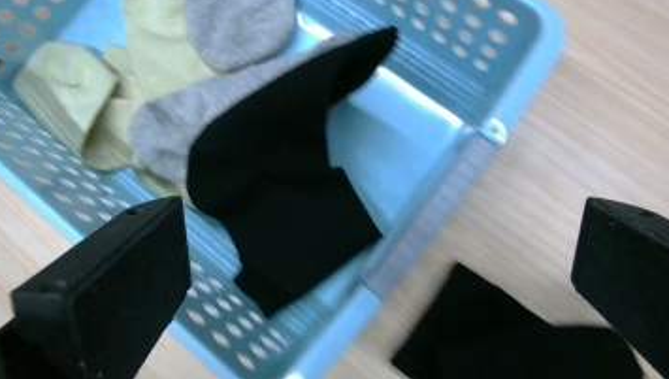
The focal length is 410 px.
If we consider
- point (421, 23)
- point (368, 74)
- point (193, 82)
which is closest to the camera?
point (368, 74)

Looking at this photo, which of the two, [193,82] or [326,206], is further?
[193,82]

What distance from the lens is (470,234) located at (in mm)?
246

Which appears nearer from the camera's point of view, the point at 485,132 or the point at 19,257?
the point at 485,132

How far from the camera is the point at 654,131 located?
24.3 centimetres

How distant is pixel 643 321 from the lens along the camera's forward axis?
7.4 centimetres

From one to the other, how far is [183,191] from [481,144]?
18.2 cm

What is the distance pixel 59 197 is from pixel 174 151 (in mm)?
63

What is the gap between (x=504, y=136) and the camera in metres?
0.170

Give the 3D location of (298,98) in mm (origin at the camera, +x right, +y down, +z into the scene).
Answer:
(-17, -44, 200)

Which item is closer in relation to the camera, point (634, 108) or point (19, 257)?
point (634, 108)

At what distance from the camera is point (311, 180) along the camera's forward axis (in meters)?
0.239

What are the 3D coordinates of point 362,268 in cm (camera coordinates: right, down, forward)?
(1.7, 4.7, 24.5)

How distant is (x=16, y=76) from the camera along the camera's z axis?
11.19 inches

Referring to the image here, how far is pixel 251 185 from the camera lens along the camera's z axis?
24.3cm

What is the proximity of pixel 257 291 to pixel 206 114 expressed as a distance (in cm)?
11.1

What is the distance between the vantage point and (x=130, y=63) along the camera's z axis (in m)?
0.277

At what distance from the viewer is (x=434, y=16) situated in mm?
226

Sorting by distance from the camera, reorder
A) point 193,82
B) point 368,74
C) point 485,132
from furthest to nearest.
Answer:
point 193,82, point 368,74, point 485,132

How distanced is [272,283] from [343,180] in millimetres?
74

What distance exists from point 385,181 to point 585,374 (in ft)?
0.512

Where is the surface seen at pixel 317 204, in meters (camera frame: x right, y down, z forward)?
(-0.010, 0.009, 0.245)
